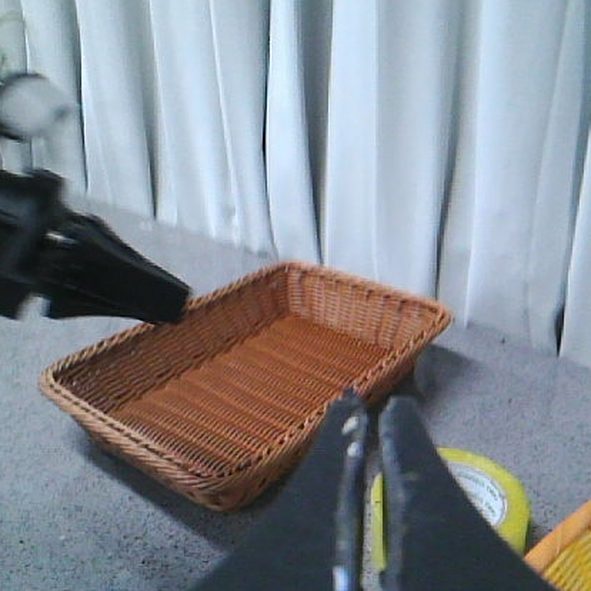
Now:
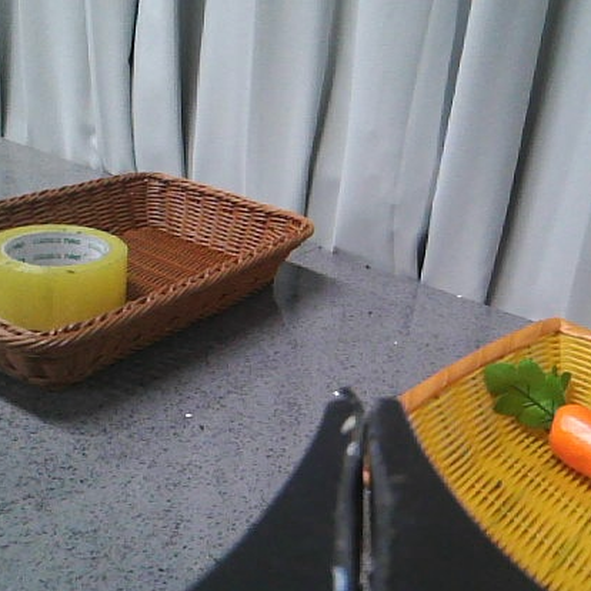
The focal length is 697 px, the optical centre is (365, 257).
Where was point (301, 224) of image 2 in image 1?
[438, 313]
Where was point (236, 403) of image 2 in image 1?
hidden
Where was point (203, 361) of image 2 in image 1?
hidden
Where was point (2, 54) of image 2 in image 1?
[149, 145]
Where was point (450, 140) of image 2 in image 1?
[583, 219]
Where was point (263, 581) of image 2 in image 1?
on the gripper
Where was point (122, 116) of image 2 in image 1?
[258, 199]
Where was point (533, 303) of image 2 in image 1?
out of view
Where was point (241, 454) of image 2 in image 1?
hidden
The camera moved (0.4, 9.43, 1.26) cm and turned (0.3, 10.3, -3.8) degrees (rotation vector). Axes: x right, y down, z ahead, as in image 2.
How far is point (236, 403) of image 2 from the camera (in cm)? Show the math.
In image 1: hidden, so can't triangulate
Depth by eye ≈ 52.3 cm
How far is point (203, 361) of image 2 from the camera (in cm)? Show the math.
In image 1: hidden, so can't triangulate
Depth by eye ≈ 56.7 cm
